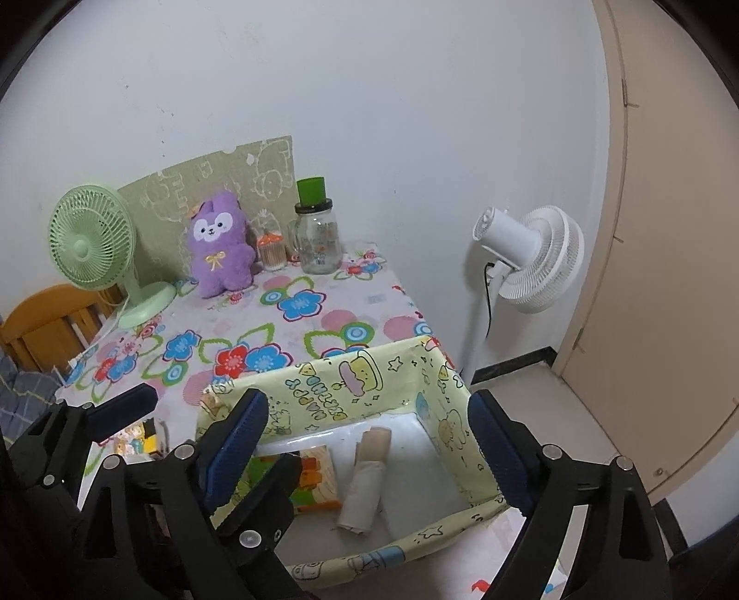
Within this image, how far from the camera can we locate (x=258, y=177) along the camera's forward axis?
54.3cm

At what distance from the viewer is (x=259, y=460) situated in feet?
0.704

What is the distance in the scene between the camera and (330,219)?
0.506 m

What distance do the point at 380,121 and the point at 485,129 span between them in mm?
278

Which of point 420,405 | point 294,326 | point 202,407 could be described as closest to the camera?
point 202,407

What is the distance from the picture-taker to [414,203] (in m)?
0.657

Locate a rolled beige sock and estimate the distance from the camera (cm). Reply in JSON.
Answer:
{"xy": [365, 480], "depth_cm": 20.2}

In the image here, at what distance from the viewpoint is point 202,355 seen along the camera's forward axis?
0.376 metres

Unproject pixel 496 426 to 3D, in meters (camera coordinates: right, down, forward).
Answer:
(0.043, 0.037, 0.083)

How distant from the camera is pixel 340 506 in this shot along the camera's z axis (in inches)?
7.63

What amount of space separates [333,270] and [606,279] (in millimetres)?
991

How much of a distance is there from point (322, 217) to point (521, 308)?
0.505 m

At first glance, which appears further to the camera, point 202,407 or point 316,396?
point 316,396

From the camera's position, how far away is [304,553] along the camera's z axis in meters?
0.165

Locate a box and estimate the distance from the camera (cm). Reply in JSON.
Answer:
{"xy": [324, 383], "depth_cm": 22.5}

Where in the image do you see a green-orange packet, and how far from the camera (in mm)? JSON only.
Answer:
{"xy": [314, 475], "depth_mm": 199}

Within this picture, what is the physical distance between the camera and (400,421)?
0.874ft

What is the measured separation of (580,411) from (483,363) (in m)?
0.555

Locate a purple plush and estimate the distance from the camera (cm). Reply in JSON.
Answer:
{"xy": [219, 249], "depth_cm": 49.3}

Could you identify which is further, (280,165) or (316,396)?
(280,165)

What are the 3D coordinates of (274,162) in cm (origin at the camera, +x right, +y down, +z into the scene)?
(-20.2, -33.6, 53.4)
